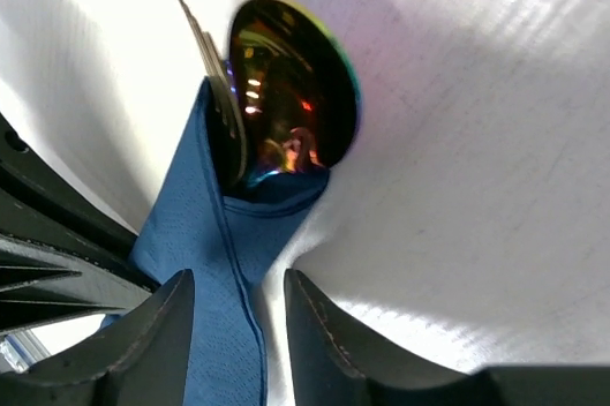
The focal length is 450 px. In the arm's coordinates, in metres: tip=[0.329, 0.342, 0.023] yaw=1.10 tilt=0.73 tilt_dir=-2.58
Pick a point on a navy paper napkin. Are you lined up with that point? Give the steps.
Navy paper napkin: pixel (226, 238)
Spot straight below the gripper: (248, 273)
Offset right in the image ≈ -0.007 m
Offset up in the image ≈ 0.013 m
Image right, in the arm's axes = (cos(yaw), sin(yaw)) = (cos(1.10), sin(1.10)) = (0.454, 0.891)
Image up, in the arm's axes = (-sin(yaw), cos(yaw)) = (-0.891, 0.454)
Move = offset right × image right + offset up × image up = -0.007 × (0.454, 0.891) + 0.013 × (-0.891, 0.454) = (-0.015, 0.000) m
New position = tip + move = (0.329, 0.342) + (-0.015, 0.000) = (0.314, 0.342) m
Length of the move = √((-0.015)² + 0.000²) = 0.015 m
Lined up (within 0.02 m)? 0.015 < 0.02, so yes
